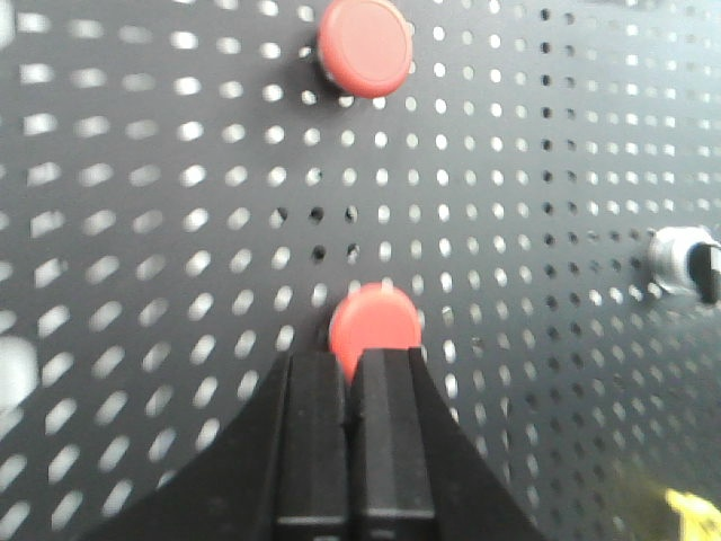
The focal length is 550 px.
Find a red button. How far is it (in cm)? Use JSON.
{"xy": [374, 321], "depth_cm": 21.4}
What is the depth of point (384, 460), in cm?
7.7
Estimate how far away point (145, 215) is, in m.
0.193
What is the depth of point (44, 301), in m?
0.180
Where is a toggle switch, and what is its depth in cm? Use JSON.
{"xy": [690, 263], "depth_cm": 30.8}
